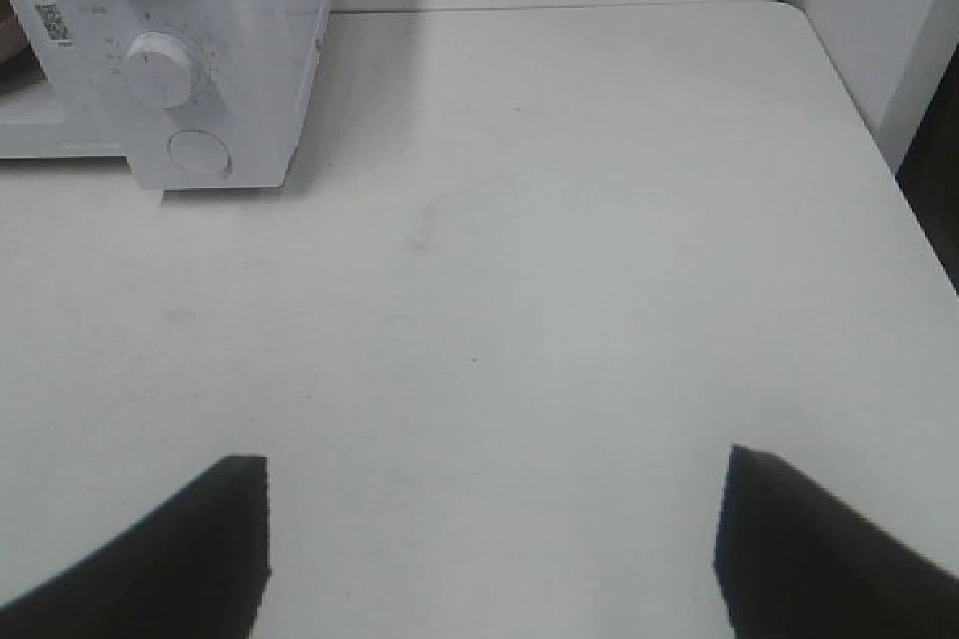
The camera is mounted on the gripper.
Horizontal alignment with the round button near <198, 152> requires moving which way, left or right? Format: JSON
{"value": "left"}
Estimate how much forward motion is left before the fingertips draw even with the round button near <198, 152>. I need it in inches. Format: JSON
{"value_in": 15.8}
